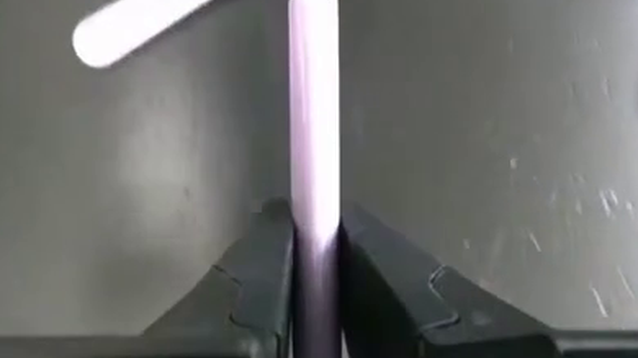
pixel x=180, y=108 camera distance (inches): 8.1
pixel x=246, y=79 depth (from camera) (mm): 209
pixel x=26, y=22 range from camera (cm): 19.7
